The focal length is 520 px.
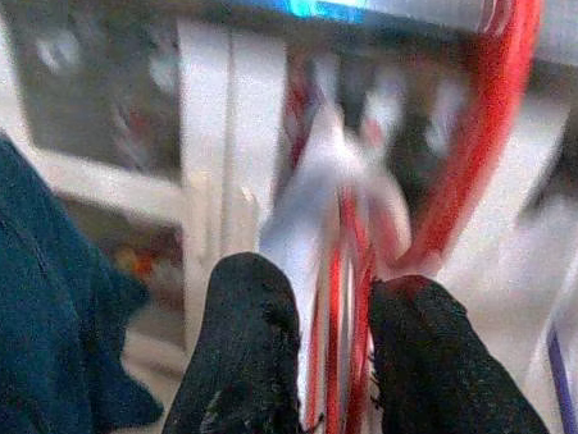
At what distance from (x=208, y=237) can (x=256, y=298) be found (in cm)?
64.4

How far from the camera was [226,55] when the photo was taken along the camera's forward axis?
54.5cm

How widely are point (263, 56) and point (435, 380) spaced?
505 mm

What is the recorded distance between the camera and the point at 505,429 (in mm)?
59

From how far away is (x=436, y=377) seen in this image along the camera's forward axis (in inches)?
2.66

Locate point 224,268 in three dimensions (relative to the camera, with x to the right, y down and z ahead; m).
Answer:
(-0.011, 0.009, 0.091)

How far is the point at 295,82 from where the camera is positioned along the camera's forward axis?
0.57 m

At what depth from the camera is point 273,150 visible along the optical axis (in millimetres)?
599

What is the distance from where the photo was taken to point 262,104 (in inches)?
22.43

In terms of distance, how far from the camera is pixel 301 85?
588 mm

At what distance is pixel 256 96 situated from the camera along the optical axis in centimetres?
56.6

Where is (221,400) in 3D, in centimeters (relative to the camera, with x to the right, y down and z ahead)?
(-0.8, 2.2, 6.1)

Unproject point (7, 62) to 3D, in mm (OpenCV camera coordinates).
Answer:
(-363, -199, 680)

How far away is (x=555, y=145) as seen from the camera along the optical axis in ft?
1.64
